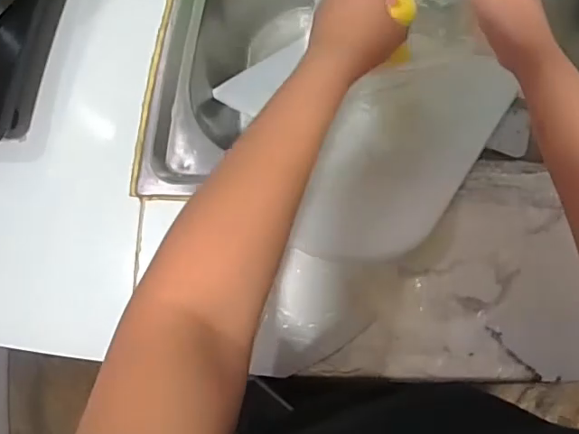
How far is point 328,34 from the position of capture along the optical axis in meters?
0.388

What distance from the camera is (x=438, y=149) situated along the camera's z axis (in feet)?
1.542

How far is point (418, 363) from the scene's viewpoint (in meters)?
0.424

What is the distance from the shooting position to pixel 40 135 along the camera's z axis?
519mm

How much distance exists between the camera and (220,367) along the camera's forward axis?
0.276 m

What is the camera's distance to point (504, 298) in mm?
421
